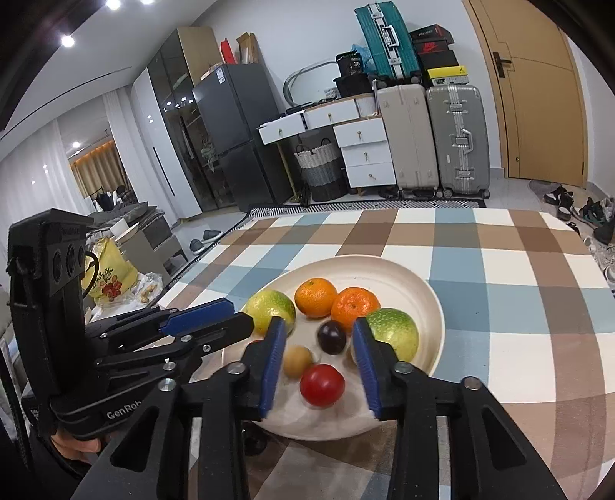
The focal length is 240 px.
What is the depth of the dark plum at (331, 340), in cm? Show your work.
Actual span ≈ 3.3 cm
Endpoints: (331, 319), (331, 355)
Apparent span = 355 - 319 = 36 px
Depth = focal length * actual span / apparent span = 240 * 3.3 / 36 = 22.0 cm
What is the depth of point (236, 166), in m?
2.568
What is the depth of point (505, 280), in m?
0.209
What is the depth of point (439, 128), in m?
1.351
